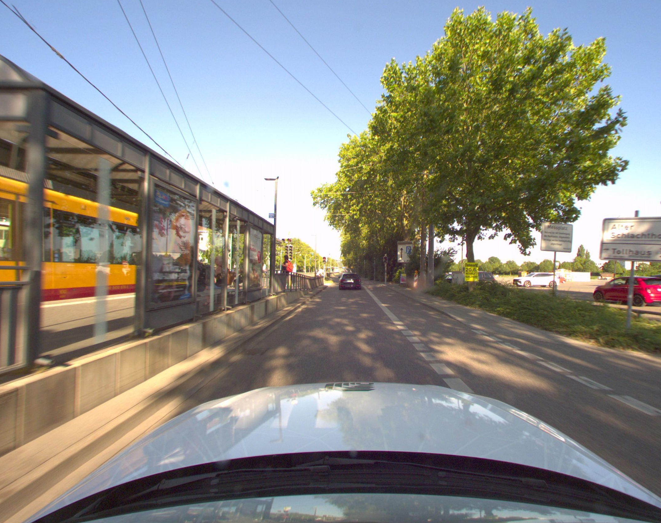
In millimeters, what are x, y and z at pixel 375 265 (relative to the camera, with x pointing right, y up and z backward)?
(8129, -721, -53337)

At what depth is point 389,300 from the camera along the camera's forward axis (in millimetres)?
16146

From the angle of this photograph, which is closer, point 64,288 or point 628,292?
point 64,288

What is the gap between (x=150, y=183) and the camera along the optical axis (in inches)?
172

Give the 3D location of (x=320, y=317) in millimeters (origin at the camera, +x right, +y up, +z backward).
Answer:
(-316, -1941, -10508)

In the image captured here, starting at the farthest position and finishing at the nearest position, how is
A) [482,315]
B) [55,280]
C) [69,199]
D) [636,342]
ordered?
[482,315], [69,199], [55,280], [636,342]

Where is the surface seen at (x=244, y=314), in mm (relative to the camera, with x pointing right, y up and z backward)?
(-2172, -1339, -7786)

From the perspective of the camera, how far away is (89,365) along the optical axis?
3.21 meters

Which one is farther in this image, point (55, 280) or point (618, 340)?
point (55, 280)

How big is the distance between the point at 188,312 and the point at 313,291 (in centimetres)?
1690

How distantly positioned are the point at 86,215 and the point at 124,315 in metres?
4.48

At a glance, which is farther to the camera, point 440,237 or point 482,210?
point 440,237

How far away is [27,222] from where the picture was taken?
282cm

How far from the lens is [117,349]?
12.5 ft

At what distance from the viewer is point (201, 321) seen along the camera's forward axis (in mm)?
5807

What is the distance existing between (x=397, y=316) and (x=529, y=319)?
13.2ft

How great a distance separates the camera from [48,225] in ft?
9.60

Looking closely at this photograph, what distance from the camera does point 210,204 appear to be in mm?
6203

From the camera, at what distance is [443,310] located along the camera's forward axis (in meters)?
11.2

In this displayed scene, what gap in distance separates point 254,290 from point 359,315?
157 inches

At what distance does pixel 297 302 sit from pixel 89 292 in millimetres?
7921

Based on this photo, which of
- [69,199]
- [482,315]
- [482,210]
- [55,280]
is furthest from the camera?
[482,210]

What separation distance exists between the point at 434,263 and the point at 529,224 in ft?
36.2
